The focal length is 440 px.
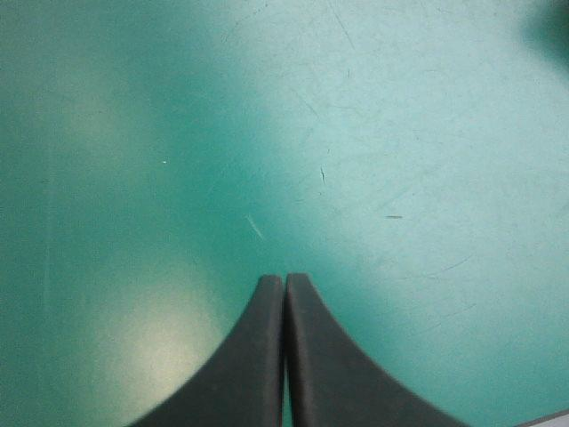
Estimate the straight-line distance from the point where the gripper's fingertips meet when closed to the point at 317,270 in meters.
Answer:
0.147

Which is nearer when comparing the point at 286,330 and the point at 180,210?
the point at 286,330

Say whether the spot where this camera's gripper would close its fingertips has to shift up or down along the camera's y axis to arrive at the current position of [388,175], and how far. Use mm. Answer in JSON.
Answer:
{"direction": "up", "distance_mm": 41}

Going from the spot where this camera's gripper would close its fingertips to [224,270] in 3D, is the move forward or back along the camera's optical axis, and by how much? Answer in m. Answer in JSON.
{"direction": "forward", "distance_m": 0.151}

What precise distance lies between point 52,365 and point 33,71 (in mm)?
197

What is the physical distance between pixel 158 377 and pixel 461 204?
0.208m

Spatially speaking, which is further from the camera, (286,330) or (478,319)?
(478,319)

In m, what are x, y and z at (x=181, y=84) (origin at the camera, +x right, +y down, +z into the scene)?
(-0.066, -0.072, 0.296)

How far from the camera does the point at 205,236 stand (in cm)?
27.6

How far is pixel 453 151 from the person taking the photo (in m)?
0.268

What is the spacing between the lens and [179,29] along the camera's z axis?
30.3cm

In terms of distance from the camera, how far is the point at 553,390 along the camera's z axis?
24.0cm

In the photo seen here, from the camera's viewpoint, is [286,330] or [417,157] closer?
[286,330]

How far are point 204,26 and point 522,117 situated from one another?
212 millimetres

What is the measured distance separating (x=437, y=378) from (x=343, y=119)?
0.161 metres

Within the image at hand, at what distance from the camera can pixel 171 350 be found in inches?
10.50

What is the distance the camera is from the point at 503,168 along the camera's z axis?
10.38 inches

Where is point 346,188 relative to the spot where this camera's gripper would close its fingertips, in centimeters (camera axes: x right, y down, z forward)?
(3.9, -3.4, 15.2)

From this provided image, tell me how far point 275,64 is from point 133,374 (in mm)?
213

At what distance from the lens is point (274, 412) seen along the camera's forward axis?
62 mm

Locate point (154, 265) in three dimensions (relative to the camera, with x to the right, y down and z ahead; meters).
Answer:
(-0.079, 0.046, 0.277)

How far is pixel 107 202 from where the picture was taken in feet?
0.944

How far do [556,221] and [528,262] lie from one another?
0.029m

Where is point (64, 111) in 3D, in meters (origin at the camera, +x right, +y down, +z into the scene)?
(-0.148, -0.055, 0.303)

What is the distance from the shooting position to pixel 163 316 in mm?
271
